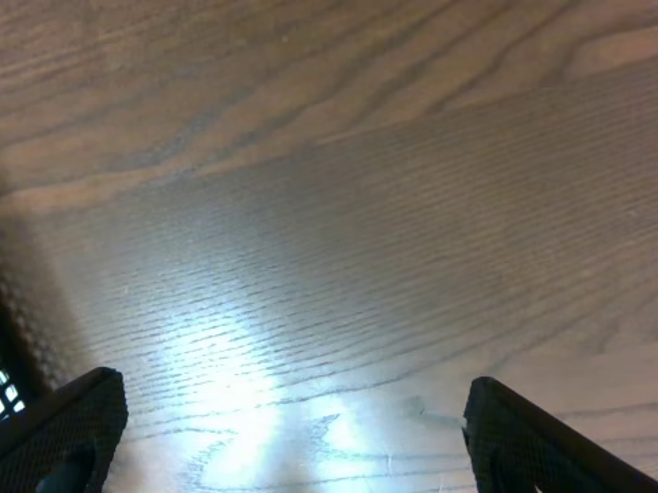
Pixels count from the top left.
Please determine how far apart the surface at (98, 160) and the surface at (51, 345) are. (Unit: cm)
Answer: Looks like 13.1 cm.
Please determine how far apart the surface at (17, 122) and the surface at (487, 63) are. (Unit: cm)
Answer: Looks like 27.3 cm.
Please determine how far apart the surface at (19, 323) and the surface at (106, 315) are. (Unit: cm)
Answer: Looks like 5.9 cm.
